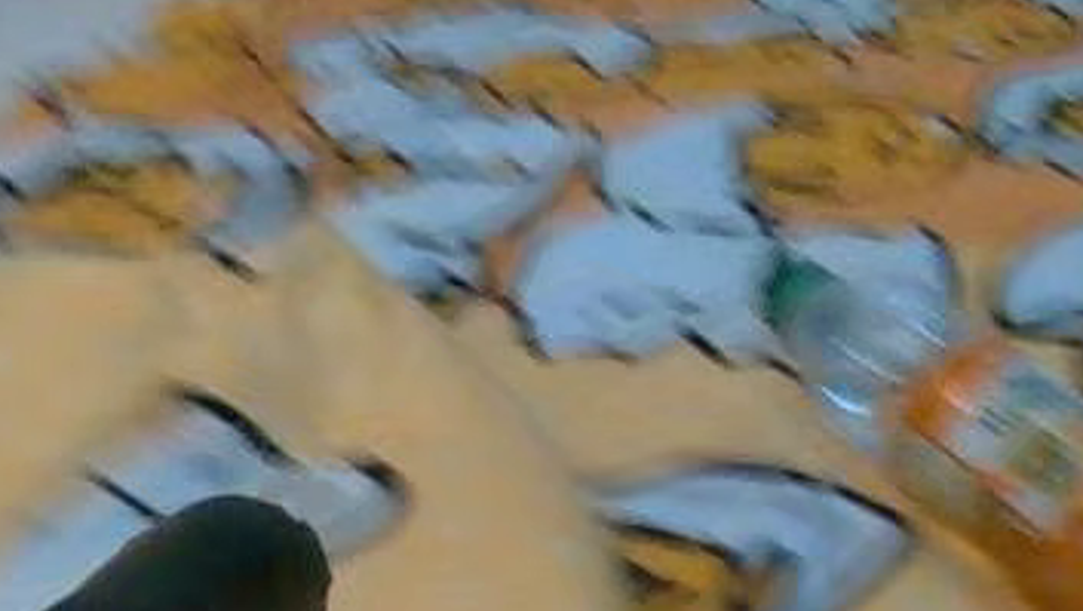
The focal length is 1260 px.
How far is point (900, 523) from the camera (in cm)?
36.2
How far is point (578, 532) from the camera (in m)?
0.29
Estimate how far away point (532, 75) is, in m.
0.77
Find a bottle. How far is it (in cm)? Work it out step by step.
Position in the image: (1001, 455)
Edge pixels: (918, 516), (1044, 370)
Size in pixels = √((1044 - 918)² + (516 - 370)²) = 193 px
Real size ≈ 5.4 cm
Distance from the camera = focal length × real size / size in pixels = 1260 × 5.4 / 193 = 35.3 cm
